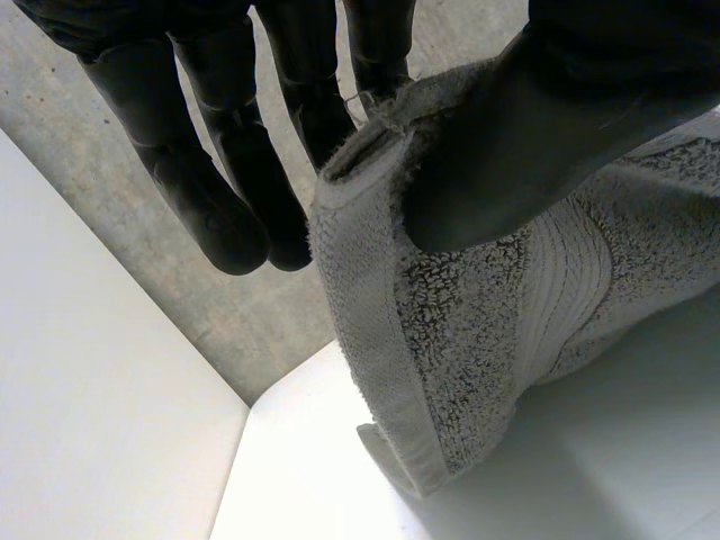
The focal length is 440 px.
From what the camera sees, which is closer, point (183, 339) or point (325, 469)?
point (325, 469)

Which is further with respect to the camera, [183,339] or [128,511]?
[183,339]

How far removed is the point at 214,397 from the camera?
653 millimetres

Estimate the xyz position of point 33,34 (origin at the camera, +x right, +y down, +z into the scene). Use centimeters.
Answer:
(-45.1, -33.0, 60.3)

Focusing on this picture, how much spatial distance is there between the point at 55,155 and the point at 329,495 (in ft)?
2.021

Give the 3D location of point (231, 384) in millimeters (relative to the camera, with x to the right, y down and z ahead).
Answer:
(-216, 184, 733)

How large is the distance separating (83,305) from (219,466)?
10.22 inches

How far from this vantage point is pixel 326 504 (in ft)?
1.200

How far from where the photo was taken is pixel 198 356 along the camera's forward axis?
0.690 m

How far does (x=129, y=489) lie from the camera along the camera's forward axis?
413mm

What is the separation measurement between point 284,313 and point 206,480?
27.6 centimetres

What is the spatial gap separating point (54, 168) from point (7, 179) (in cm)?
9.1

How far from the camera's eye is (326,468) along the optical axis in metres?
0.413

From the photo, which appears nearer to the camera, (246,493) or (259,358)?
(246,493)

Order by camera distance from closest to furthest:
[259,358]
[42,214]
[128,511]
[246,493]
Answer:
1. [128,511]
2. [246,493]
3. [42,214]
4. [259,358]

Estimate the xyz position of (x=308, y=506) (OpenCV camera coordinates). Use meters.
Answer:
(-0.045, 0.202, 0.380)

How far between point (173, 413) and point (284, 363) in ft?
0.707

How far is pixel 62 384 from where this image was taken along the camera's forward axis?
0.430m

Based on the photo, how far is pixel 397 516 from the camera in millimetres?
300

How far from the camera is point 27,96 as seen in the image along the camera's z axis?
621mm

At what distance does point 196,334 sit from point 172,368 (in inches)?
4.30

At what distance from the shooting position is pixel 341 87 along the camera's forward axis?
650 mm

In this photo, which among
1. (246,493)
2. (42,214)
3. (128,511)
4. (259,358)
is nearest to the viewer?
(128,511)
